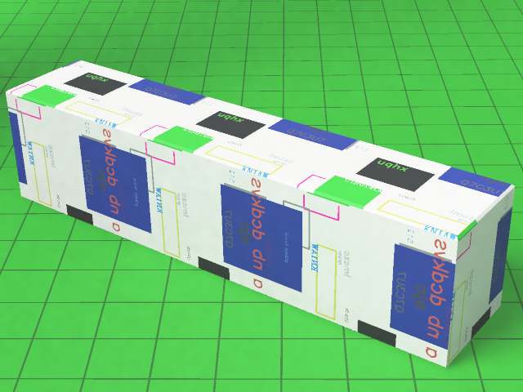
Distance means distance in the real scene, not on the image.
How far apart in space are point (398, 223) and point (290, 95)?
8.06 inches

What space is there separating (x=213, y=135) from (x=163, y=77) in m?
0.176

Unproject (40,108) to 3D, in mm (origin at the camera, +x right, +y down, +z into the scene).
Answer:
(-82, -32, 372)

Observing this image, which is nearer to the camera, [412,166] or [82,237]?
[412,166]

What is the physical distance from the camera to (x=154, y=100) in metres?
0.369

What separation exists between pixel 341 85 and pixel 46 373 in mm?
244

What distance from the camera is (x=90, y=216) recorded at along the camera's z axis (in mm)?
380

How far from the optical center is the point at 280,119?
0.353 meters

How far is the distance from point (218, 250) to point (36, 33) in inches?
10.83

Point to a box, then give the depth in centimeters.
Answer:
(270, 204), 32.1 centimeters

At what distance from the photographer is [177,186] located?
344 mm

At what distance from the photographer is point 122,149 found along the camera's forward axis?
13.90 inches

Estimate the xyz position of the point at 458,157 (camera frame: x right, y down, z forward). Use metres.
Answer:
(0.084, -0.017, 0.428)

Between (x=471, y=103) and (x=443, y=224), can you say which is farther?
(x=471, y=103)

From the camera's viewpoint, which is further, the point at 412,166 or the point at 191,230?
the point at 191,230

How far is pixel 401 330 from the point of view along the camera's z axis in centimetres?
30.9

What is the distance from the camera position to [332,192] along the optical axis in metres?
0.307

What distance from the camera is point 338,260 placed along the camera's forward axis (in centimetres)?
31.3
